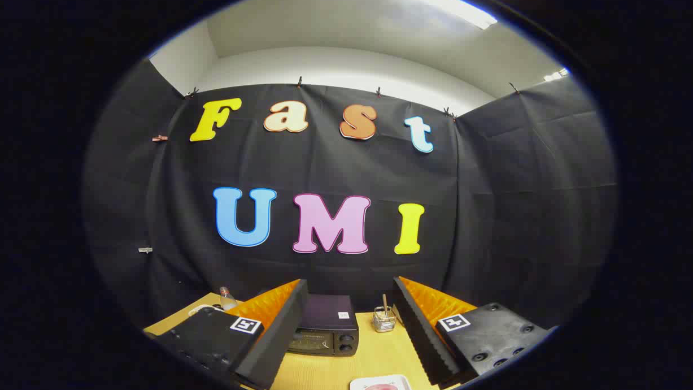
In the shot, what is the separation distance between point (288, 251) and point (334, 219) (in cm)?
28.0

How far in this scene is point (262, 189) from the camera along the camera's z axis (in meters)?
0.834

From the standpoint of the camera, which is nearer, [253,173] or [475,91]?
[253,173]

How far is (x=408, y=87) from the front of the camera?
1.266 m

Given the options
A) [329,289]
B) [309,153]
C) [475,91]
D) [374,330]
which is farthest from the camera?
[475,91]

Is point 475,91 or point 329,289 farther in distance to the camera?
point 475,91

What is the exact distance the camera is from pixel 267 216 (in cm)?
81.0

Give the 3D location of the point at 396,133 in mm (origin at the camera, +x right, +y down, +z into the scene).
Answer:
(307, -443, 1061)

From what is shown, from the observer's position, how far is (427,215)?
970 millimetres

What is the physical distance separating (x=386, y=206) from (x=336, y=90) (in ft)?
3.076

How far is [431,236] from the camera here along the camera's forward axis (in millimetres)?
946

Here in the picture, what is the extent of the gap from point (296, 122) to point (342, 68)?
0.823 meters

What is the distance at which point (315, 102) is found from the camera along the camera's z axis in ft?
3.329

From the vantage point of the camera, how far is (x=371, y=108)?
107.8 centimetres

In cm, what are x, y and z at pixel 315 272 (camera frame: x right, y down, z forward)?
(-14.9, 41.3, 79.3)

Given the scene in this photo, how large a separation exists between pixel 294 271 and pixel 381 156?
2.692 feet

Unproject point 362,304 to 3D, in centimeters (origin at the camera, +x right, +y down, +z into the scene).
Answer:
(8.0, 64.0, 79.1)

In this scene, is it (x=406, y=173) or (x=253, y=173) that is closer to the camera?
(x=253, y=173)

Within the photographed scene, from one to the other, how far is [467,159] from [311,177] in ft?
3.331

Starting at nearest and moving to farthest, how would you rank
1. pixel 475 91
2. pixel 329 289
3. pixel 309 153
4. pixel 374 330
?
pixel 374 330 → pixel 329 289 → pixel 309 153 → pixel 475 91

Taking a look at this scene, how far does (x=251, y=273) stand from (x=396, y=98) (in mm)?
1538

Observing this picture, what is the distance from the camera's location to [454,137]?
3.820 ft

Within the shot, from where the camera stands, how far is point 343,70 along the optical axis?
1.196 m
